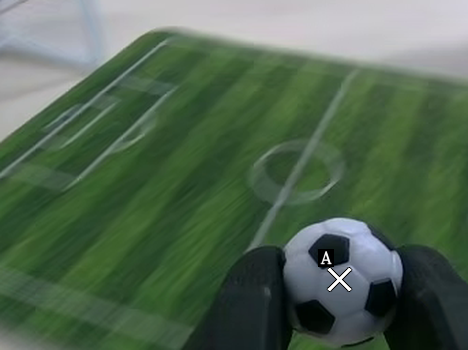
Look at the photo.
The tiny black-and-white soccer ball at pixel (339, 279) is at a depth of 8.5cm.
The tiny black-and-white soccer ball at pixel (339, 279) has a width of 1.9cm.
